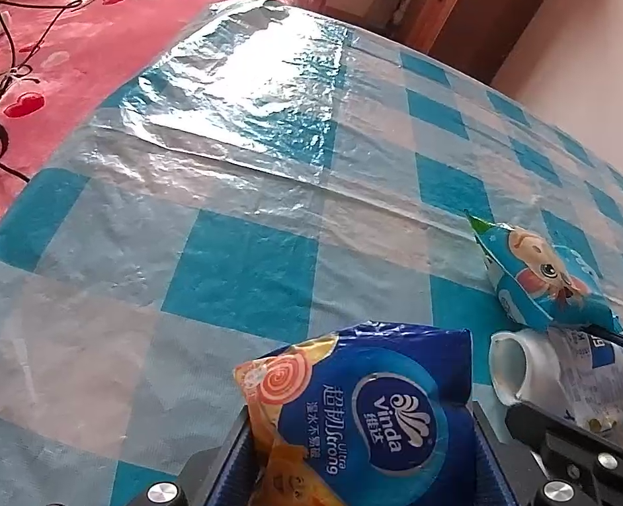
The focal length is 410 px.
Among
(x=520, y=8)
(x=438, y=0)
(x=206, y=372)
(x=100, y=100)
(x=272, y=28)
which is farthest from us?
(x=438, y=0)

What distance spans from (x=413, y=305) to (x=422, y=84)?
10.68 inches

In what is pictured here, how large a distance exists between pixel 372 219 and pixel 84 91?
38.6 cm

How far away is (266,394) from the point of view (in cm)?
9.9

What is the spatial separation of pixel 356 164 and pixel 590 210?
0.845 ft

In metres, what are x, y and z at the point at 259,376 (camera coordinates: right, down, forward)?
(-0.014, 0.032, 0.104)

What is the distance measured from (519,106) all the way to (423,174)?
0.987 ft

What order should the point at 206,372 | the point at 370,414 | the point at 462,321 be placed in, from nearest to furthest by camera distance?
the point at 370,414
the point at 206,372
the point at 462,321

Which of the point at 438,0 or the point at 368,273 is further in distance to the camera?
the point at 438,0

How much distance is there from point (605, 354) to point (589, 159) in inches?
15.53

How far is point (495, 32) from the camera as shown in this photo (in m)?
1.348

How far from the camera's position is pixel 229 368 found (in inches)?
5.22

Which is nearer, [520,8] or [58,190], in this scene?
[58,190]

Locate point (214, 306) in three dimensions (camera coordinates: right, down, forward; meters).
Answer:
(-0.036, 0.019, 0.147)

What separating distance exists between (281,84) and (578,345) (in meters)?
0.248

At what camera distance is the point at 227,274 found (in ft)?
0.516

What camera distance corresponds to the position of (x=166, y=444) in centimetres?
11.0

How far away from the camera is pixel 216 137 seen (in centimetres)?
21.1

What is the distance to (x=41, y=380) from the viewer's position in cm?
10.8

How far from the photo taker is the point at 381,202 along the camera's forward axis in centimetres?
21.6

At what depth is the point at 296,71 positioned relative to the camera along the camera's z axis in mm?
291

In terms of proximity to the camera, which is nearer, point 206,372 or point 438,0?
point 206,372

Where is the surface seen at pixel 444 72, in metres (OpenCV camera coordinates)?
(0.143, -0.211, 0.414)
